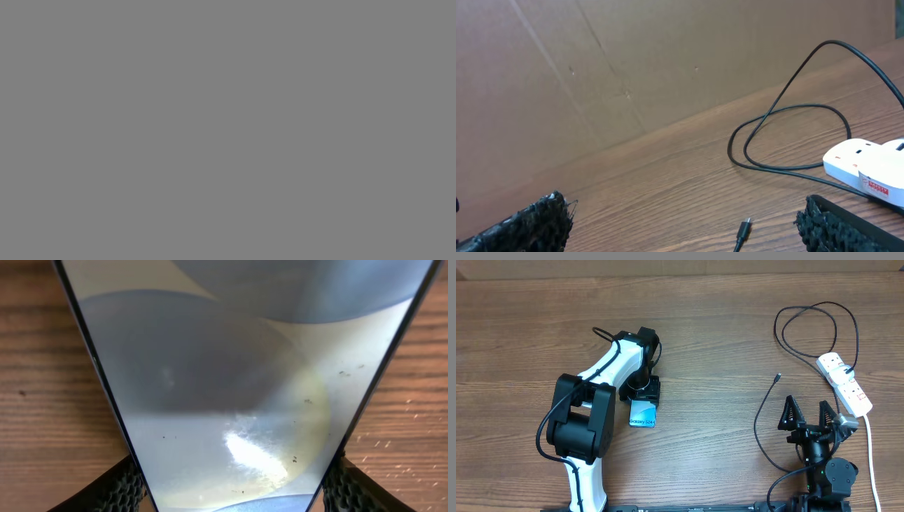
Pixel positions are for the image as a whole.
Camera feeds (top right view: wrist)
| the strip near 872,171 forward distance from tips along the gripper's axis (m) | 0.12 |
| end effector lateral offset to the strip near 872,171 (m) | right 0.18 |
